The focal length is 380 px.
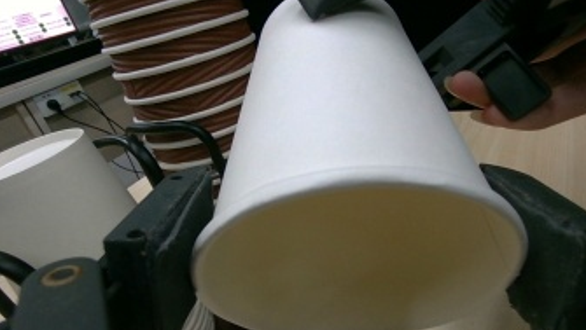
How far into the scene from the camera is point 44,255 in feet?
0.524

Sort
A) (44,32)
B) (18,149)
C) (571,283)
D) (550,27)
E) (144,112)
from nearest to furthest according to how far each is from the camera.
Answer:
1. (571,283)
2. (550,27)
3. (18,149)
4. (144,112)
5. (44,32)

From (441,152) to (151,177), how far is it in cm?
15.3

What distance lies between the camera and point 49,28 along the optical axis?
166.6 cm

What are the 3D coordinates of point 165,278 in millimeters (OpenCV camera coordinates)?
(-22, 20, 67)

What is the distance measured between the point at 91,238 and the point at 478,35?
7.22 inches

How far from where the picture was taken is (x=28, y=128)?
4.477 ft

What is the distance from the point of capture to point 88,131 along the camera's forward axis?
1.500m

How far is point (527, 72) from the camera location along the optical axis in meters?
0.138

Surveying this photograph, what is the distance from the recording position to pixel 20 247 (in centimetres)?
15.7

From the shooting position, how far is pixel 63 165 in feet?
0.525

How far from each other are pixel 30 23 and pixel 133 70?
1.808m

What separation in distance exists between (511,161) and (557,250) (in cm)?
27.6

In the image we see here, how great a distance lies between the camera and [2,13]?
1548 mm

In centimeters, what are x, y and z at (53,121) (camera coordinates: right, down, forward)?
(-86.6, -15.9, 141.3)

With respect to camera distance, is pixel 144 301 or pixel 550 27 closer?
pixel 144 301

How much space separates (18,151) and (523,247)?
8.41 inches

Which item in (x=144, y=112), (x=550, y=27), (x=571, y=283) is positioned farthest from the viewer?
(x=144, y=112)

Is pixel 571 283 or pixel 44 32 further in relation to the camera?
pixel 44 32

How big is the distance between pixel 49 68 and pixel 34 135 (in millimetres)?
484

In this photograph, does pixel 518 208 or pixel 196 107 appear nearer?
pixel 518 208

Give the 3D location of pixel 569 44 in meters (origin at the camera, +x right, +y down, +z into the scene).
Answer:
(0.118, -0.051, 0.154)

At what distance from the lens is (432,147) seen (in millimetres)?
62
